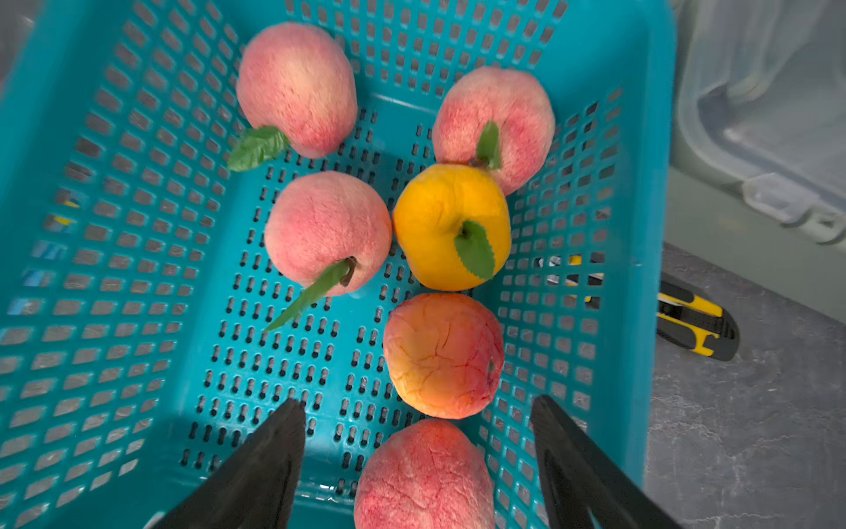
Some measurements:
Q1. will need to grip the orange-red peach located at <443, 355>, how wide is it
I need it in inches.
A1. 2.8 in

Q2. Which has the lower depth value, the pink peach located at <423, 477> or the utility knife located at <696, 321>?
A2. The pink peach

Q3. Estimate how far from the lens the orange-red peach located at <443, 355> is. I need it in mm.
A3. 152 mm

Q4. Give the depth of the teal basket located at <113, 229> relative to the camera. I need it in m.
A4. 0.140 m

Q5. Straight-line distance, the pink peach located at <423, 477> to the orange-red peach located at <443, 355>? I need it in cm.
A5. 5.7 cm

